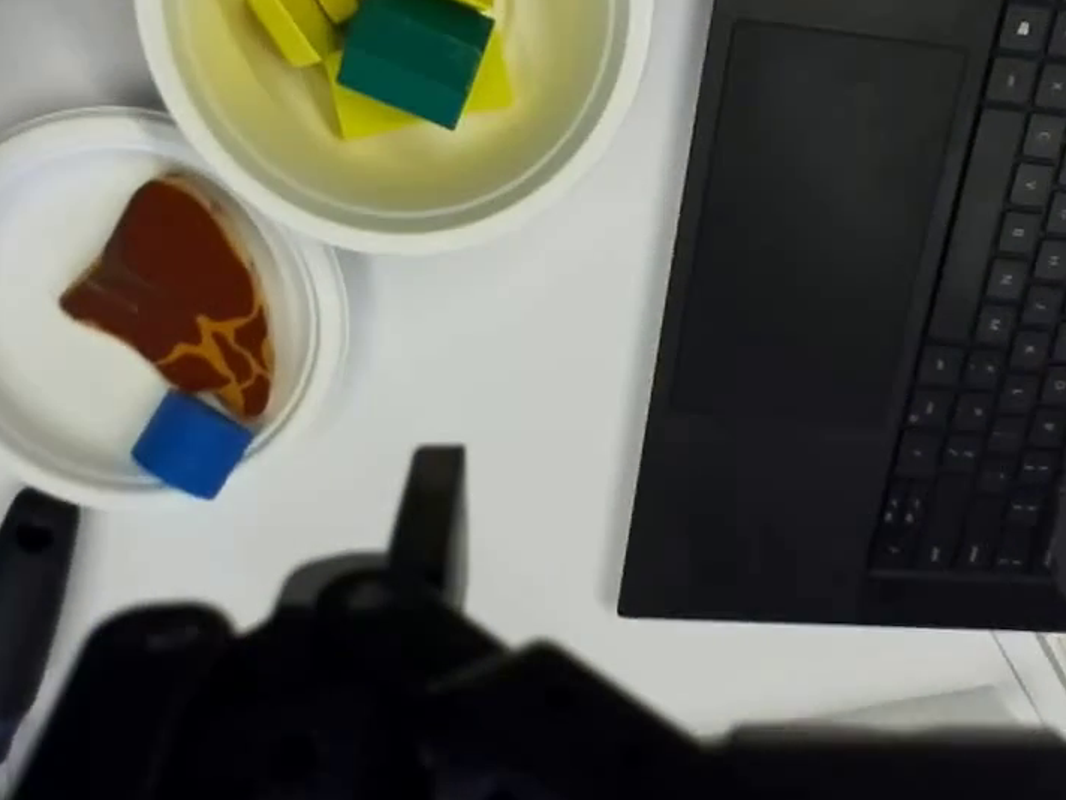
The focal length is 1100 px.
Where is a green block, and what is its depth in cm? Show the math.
Pixel: (416, 48)
Edges: (346, 21), (476, 75)
Size in the image = √((476 − 346)² + (75 − 21)²) = 141 px
Physical size ≈ 4.2 cm
Distance = focal length × physical size / size in the image = 1100 × 4.2 / 141 = 32.8 cm
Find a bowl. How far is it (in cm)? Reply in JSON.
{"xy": [556, 45], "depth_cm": 37.8}
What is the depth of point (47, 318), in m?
0.404
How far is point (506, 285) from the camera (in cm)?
42.6
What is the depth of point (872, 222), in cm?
42.6
